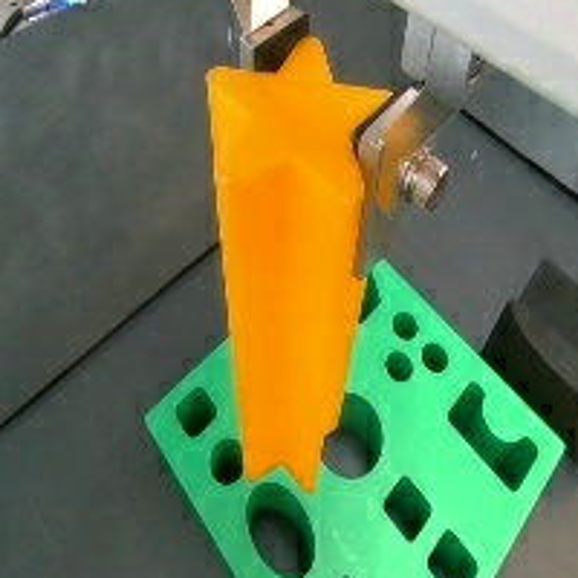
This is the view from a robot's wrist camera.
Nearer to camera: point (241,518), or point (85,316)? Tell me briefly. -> Should be point (241,518).
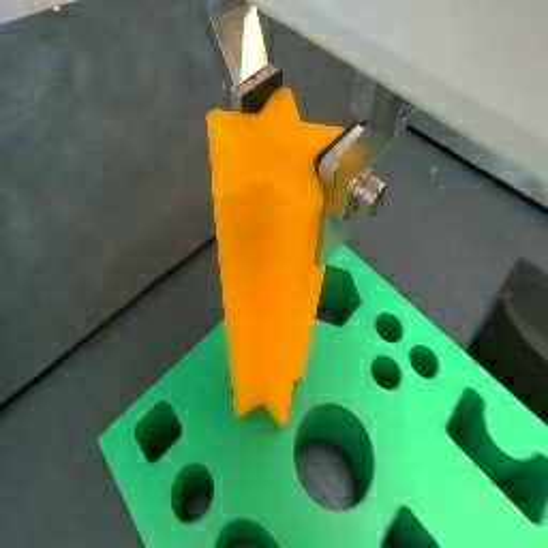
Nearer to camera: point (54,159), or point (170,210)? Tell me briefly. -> Should be point (54,159).
